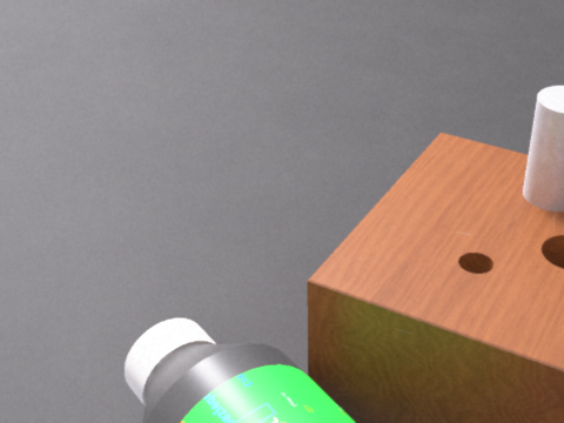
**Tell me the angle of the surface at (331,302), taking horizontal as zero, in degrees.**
90

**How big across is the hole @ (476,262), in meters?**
0.011

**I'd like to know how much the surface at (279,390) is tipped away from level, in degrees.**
15

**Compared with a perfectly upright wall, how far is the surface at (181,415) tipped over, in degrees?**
53

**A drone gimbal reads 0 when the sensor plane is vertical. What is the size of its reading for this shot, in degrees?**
34

